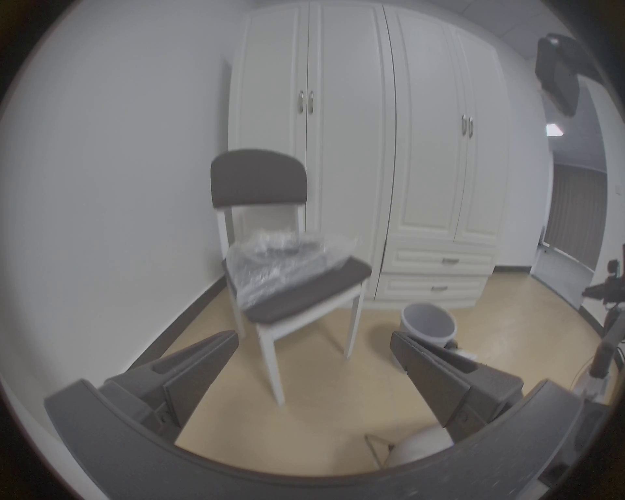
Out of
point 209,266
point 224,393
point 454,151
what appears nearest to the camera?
point 224,393

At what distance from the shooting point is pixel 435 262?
0.775m

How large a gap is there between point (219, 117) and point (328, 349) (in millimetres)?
1480

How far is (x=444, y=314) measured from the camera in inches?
21.78

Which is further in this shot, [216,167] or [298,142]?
[298,142]

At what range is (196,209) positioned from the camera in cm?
81.1

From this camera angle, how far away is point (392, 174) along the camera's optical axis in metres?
0.673

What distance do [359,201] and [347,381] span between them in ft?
2.475

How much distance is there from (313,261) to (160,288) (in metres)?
0.729

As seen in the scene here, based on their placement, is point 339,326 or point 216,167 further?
point 339,326

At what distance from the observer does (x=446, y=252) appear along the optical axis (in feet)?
2.452

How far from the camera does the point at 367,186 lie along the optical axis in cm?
70.7

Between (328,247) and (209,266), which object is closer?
(328,247)

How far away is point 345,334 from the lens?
2.536ft

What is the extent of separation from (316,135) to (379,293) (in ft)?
2.820

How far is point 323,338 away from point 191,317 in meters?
0.719

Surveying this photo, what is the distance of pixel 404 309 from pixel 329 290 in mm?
413

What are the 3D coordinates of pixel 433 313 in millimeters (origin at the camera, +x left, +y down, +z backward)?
(-515, 268, -600)

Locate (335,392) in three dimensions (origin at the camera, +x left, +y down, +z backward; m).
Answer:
(-0.084, 0.517, -0.499)

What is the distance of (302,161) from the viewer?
0.699 meters

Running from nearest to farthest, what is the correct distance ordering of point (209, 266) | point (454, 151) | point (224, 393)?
point (224, 393) → point (454, 151) → point (209, 266)

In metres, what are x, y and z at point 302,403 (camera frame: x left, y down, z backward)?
(0.034, 0.530, -0.457)

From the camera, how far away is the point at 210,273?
37.91 inches
